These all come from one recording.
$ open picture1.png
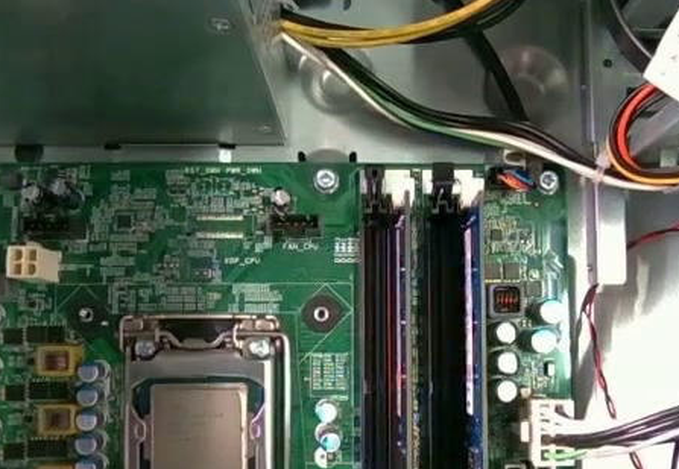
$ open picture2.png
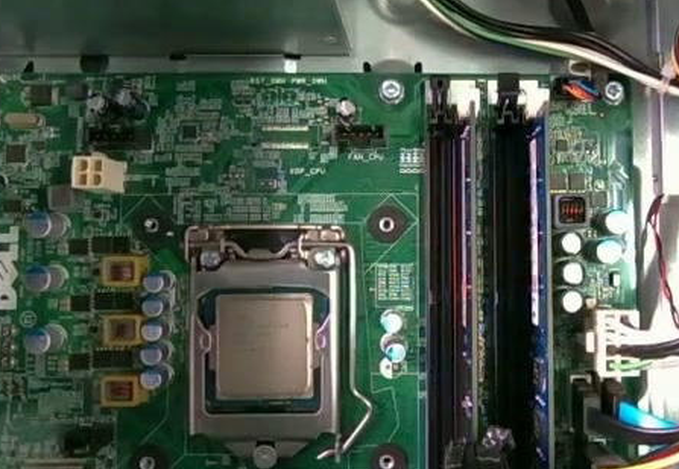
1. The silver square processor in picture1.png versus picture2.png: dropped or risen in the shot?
dropped
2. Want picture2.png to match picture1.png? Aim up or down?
up
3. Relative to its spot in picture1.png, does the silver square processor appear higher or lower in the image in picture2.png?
higher
